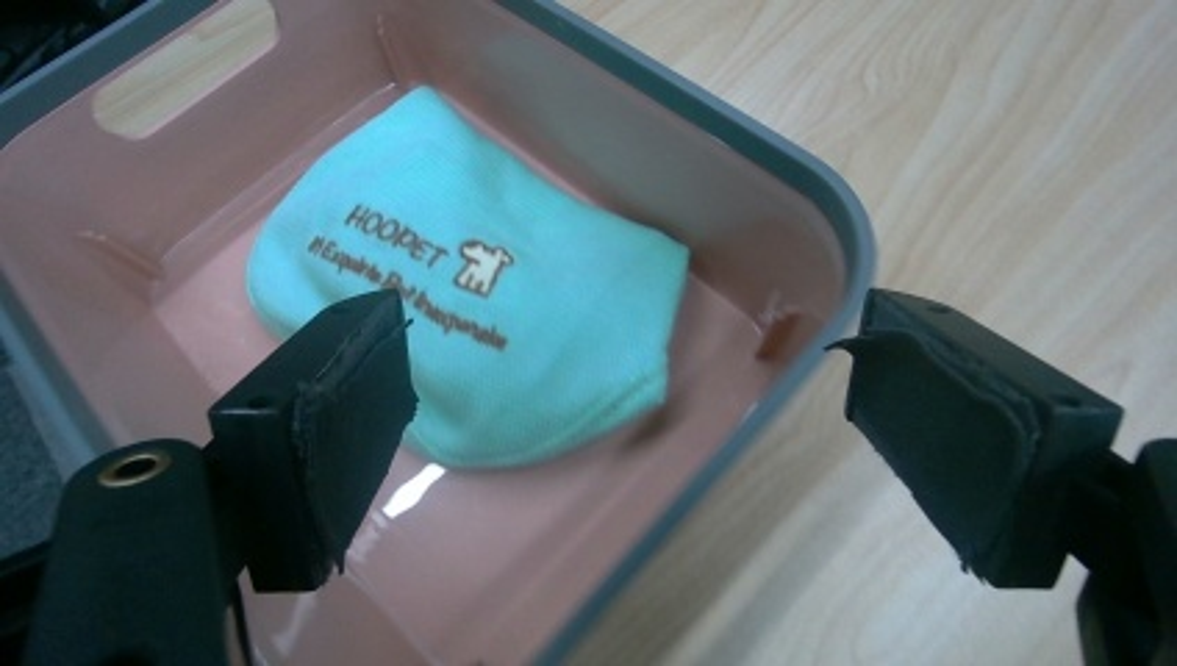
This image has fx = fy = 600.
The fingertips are 12.2cm off the table.
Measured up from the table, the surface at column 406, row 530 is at 0.0cm.
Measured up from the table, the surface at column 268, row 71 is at 3.8cm.
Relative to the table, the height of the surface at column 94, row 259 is 2.3cm.
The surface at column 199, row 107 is 4.3cm above the table.
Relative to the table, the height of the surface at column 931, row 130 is 0.0cm.
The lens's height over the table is 22.8cm.
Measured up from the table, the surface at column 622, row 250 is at 1.8cm.
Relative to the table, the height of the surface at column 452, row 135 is 2.4cm.
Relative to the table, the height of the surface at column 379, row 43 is 1.9cm.
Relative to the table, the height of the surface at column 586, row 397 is 1.9cm.
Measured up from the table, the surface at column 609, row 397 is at 2.1cm.
